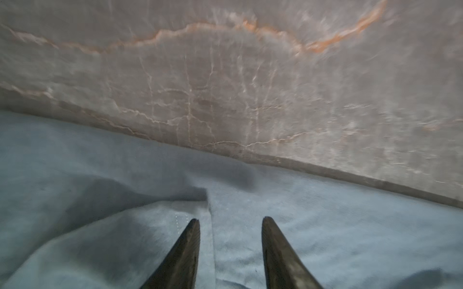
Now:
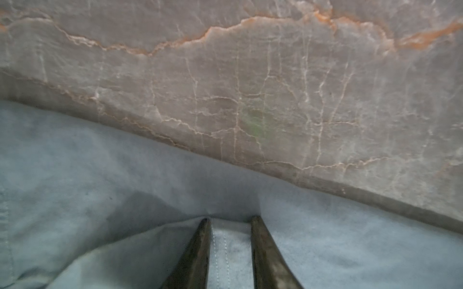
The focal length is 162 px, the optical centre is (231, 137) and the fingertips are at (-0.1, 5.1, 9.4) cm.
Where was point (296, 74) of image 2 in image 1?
[234, 70]
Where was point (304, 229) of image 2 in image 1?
[249, 196]
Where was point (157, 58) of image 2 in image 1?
[111, 56]
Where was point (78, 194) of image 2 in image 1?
[32, 191]
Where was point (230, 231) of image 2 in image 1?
[190, 209]
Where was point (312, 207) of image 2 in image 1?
[255, 175]
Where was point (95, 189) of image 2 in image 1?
[51, 183]
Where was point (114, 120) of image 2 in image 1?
[70, 113]
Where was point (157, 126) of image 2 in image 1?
[115, 117]
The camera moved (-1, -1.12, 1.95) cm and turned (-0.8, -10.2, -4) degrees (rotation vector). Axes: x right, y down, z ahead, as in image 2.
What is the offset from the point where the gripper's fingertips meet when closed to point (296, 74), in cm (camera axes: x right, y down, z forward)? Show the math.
Same point in image 1: (234, 70)
Lens distortion: small
With the camera's turn undone = (234, 70) rotated by (0.8, 10.2, 4) degrees = (268, 67)
Parallax in x = 268 - 296 = -28 px
Pixels from centre = 268 - 231 = 37 px
Depth = (focal length × move right - pixels from centre × move ahead) / parallax = (162 × (-1) - 37 × 1.95) / (-28) = (-162 - 72.15) / (-28) = -234.15 / (-28) = 8.4 cm
Right of the camera ≈ 3.4 cm
Down from the camera ≈ -3.1 cm
Offset = (right, down, depth) - fingertips = (3.4, -3.1, 8.4) - (-0.1, 5.1, 9.4) = (3.5, -8.2, -1.0) cm
Between the fingers? no
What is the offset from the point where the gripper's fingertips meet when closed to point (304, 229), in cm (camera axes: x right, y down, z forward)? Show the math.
Same point in image 1: (249, 196)
Lens distortion: small
With the camera's turn undone = (249, 196) rotated by (0.8, 10.2, 4) degrees = (275, 198)
Parallax in y = 198 - 229 = -31 px
Pixels from centre = 198 - 137 = 61 px
Depth = (focal length × move down - pixels from centre × move ahead) / parallax = (162 × (-1.12) - 61 × 1.95) / (-31) = (-181.44 - 118.95) / (-31) = -300.39 / (-31) = 9.7 cm
Right of the camera ≈ 4.4 cm
Down from the camera ≈ 5.1 cm
Offset = (right, down, depth) - fingertips = (4.4, 5.1, 9.7) - (-0.1, 5.1, 9.4) = (4.5, 0.0, 0.3) cm
Between the fingers? maybe
